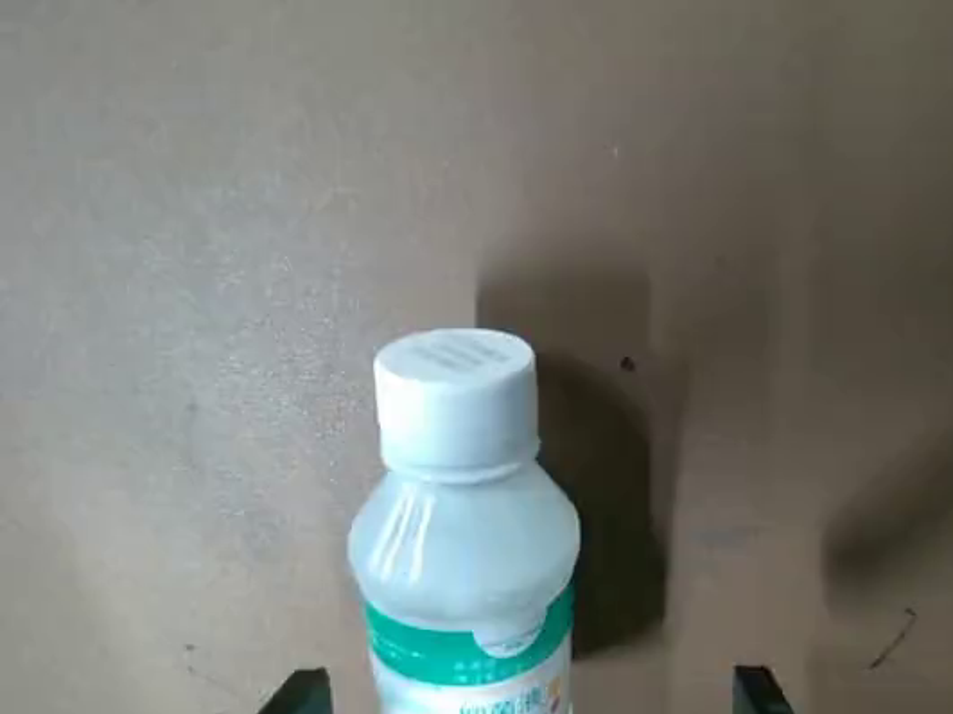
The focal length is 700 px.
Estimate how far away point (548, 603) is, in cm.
13.3
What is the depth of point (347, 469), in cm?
16.6
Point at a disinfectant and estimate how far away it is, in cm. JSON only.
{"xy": [463, 537], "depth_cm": 12.4}
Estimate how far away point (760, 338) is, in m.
0.140
